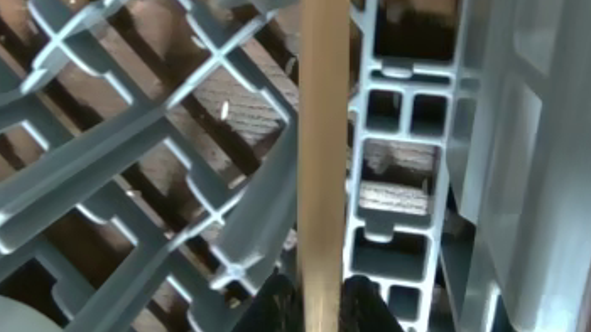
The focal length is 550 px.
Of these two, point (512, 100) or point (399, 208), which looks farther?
point (399, 208)

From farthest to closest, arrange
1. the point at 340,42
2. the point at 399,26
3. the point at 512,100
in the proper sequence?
the point at 399,26
the point at 512,100
the point at 340,42

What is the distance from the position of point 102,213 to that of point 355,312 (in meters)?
0.134

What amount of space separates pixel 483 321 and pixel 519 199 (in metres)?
0.032

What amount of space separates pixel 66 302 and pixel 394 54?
0.498 ft

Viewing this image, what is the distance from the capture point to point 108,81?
179mm

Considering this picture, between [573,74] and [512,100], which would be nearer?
[573,74]

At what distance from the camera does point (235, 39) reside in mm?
165

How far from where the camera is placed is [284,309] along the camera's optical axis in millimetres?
86

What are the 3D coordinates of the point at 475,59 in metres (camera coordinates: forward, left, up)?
(0.141, -0.047, 0.028)

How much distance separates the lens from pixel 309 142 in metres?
0.080

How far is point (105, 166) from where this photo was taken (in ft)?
0.519

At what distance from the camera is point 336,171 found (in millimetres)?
82

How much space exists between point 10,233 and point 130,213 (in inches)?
3.08

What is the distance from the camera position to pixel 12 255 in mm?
201

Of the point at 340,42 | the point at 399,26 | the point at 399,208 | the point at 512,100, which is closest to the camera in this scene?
the point at 340,42

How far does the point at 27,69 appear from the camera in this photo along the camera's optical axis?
19.5 cm

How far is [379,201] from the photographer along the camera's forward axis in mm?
186

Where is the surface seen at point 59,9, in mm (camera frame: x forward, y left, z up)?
(176, 77, 51)

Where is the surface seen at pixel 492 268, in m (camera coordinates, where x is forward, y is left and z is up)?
(0.114, -0.041, -0.021)

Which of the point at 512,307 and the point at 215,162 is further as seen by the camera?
the point at 215,162

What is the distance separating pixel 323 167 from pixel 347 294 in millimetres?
20

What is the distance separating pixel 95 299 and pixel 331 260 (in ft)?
0.368
